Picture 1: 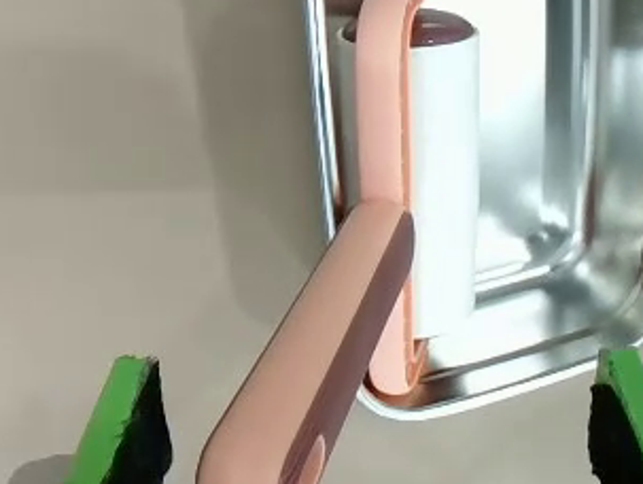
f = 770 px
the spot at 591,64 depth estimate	26.8 cm
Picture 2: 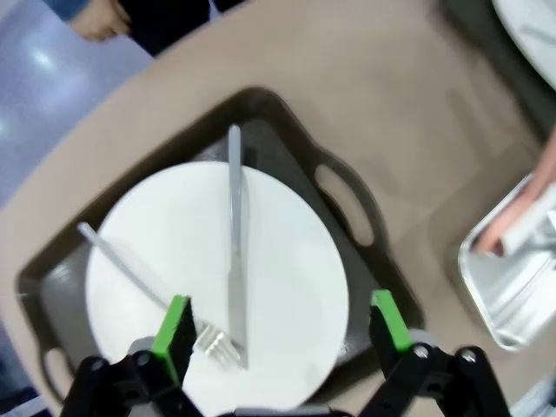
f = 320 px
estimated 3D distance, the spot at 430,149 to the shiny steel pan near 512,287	17.7 cm
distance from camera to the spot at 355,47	31.0 cm
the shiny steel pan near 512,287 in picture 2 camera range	26.7 cm
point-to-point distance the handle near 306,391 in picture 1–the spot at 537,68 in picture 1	17.6 cm
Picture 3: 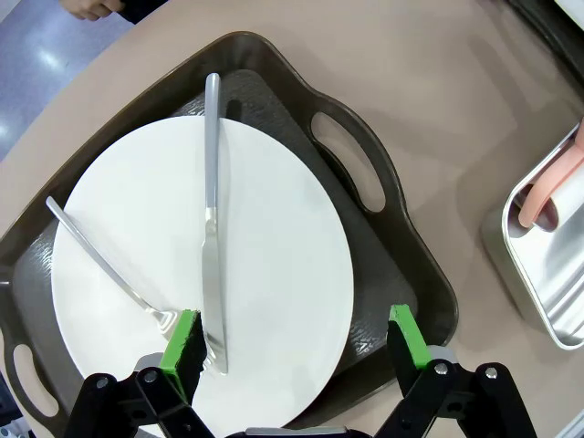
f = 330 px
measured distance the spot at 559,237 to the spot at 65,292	43.2 cm
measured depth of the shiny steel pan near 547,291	21.2 cm
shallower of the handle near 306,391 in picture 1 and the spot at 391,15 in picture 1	the handle near 306,391 in picture 1
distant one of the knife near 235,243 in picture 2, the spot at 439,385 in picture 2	the knife near 235,243 in picture 2
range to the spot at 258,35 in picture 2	32.2 cm
